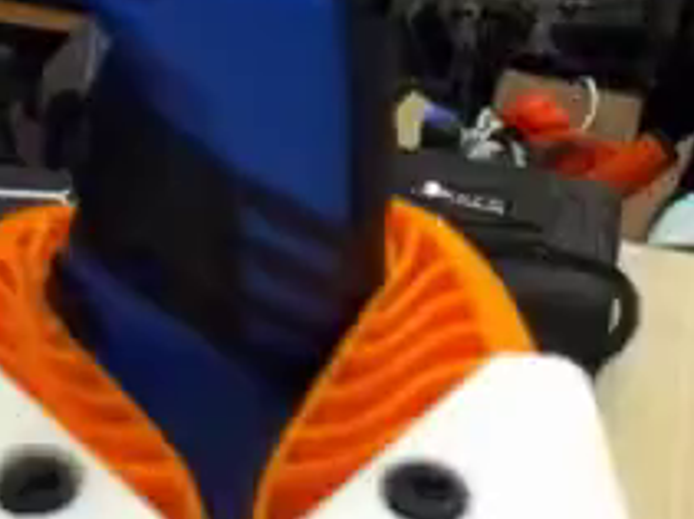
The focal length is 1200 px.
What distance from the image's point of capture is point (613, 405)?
73.0cm

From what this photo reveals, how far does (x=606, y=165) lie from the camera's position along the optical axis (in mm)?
1107

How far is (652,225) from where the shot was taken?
1.04 m

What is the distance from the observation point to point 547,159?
112.9cm

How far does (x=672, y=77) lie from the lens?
219.7cm

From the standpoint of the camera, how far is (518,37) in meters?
2.78

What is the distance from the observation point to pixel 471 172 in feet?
2.68

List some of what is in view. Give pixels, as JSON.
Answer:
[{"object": "screwdriver", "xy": [225, 139]}]

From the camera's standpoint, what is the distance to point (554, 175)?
0.82 meters
